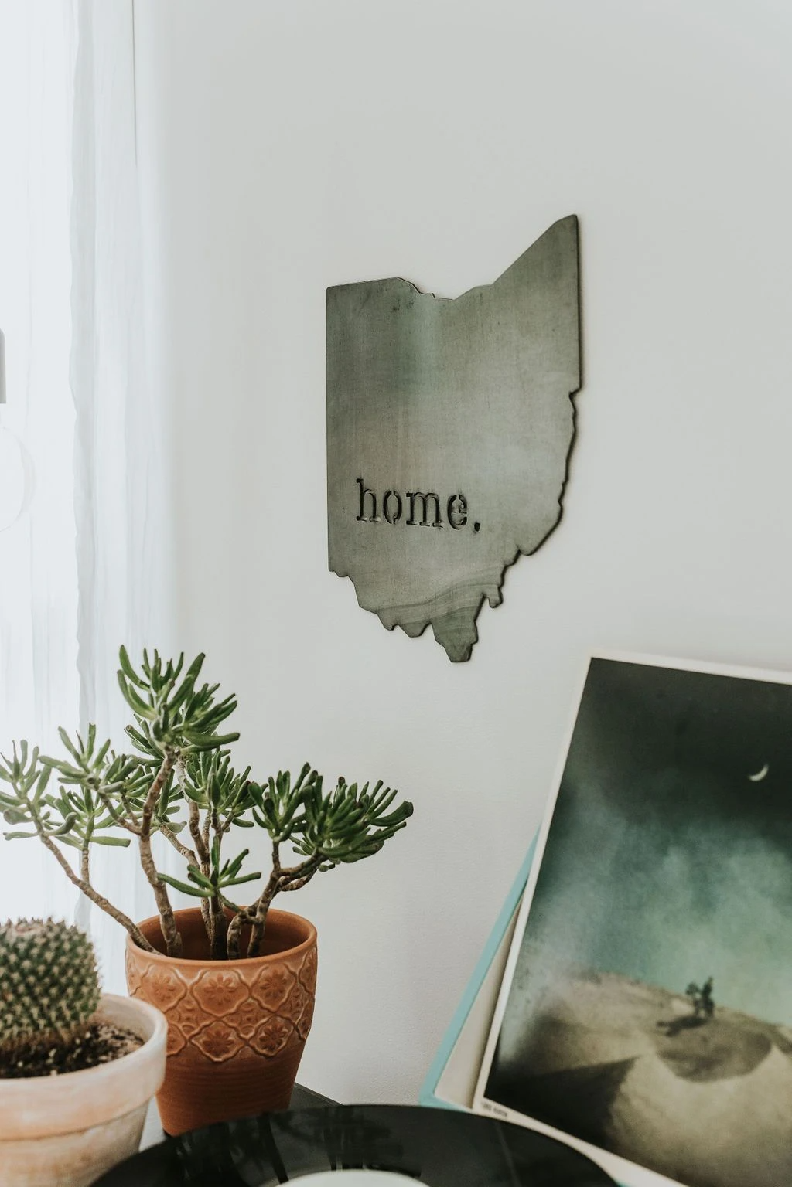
width of the terracotta planter at (228,1018), in meters? Number only.
0.114
How long is the metal wall sign at (449,436) in actual size, in meters? Number only.
0.303
how big is the rust-colored clay rim lengthwise
Answer in meters. Number only.
0.119
So how far away from us is the rust-colored clay rim in this picture, in meters? Number only.
1.095
